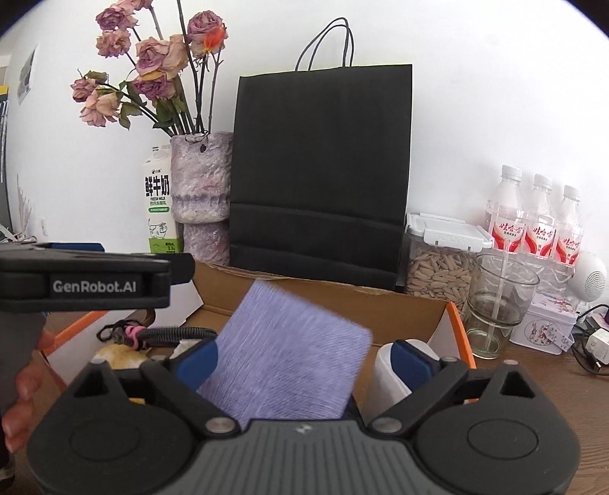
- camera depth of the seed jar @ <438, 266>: 33.2 cm.
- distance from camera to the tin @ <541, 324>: 27.4 cm.
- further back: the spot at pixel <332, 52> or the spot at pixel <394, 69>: The spot at pixel <332, 52>.
